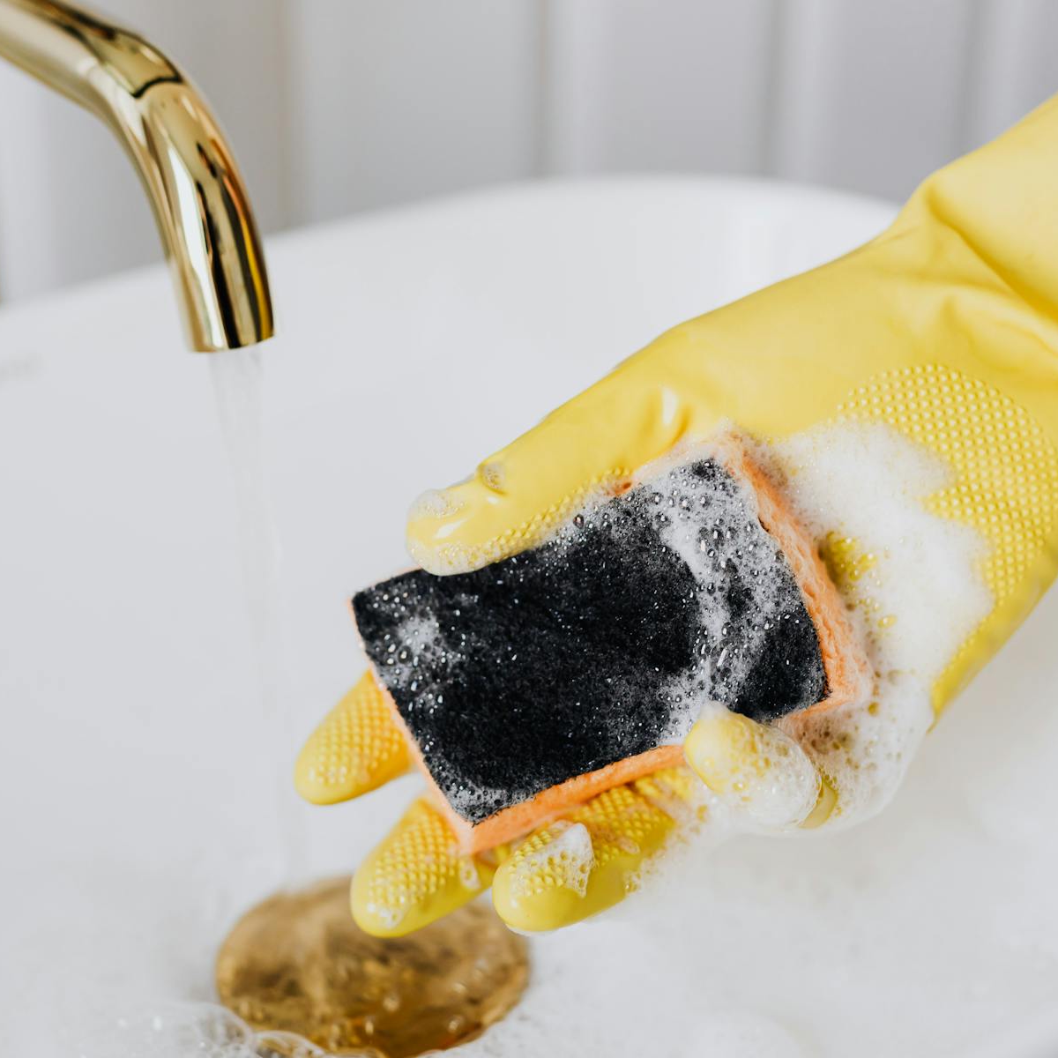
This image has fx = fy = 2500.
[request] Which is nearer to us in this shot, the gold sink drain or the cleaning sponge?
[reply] The cleaning sponge.
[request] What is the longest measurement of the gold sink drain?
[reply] 6.9 centimeters.
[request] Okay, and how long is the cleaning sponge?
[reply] 8.5 centimeters.
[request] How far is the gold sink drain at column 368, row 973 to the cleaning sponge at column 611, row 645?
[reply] 12.0 centimeters.
